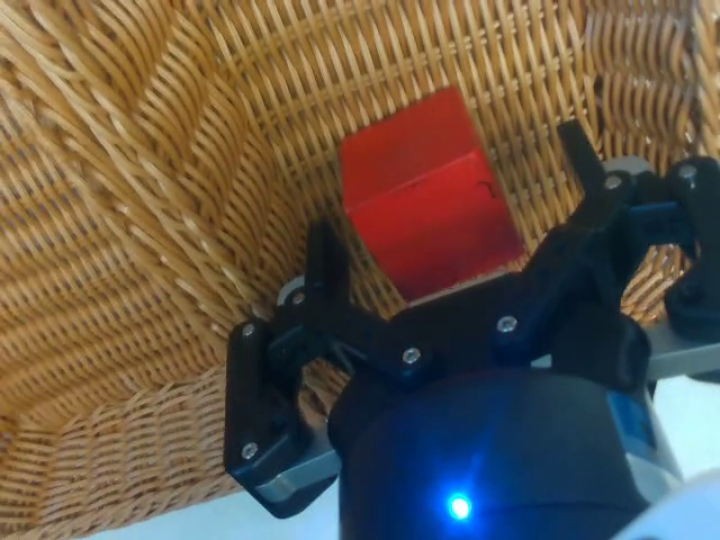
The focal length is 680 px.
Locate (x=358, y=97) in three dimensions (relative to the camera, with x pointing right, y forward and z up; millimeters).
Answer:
(-1, 256, 69)

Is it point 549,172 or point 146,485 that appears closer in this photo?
point 549,172

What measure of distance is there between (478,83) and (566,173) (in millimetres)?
58

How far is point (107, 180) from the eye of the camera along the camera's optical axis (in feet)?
0.711

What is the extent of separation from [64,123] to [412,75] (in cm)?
12.0

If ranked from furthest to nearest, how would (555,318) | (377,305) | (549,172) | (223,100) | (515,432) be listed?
(377,305)
(549,172)
(223,100)
(555,318)
(515,432)

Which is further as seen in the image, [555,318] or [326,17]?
[326,17]

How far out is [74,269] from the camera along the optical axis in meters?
0.307

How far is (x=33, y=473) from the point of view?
37.4 centimetres

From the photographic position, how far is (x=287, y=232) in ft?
0.908

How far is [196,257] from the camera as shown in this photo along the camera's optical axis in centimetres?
23.6

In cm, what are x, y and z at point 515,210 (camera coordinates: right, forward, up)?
(6.7, 29.7, 3.1)

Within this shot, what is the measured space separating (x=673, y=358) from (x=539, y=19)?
148mm

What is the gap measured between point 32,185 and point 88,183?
77 millimetres

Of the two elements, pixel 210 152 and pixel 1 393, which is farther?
pixel 1 393

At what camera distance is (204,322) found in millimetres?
261

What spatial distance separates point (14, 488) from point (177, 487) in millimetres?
93

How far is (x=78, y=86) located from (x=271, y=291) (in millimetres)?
101

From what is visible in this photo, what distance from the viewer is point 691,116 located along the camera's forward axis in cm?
22.6

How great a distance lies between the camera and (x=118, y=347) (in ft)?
1.124

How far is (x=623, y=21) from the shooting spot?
230 mm

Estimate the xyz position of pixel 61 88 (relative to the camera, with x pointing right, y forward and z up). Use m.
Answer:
(-0.084, 0.193, 0.054)

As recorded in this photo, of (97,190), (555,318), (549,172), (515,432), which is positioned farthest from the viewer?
(549,172)
